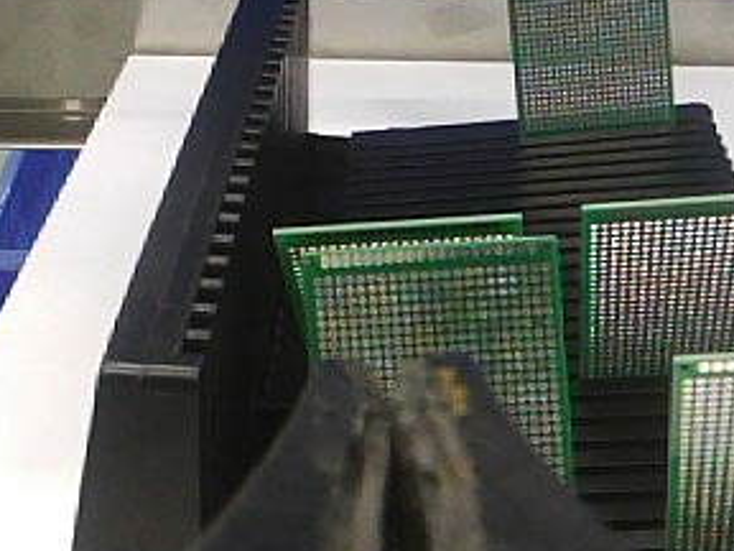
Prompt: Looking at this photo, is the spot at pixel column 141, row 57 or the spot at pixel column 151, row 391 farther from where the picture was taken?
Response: the spot at pixel column 141, row 57

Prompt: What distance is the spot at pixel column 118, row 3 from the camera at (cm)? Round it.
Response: 60 centimeters

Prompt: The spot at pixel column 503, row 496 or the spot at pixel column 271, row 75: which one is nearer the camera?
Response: the spot at pixel column 503, row 496

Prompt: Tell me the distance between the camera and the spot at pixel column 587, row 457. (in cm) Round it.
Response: 33 centimeters

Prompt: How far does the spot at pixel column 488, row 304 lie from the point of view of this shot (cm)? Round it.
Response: 29 centimeters

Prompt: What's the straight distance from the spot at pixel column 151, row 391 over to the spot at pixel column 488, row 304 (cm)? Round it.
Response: 8 centimeters

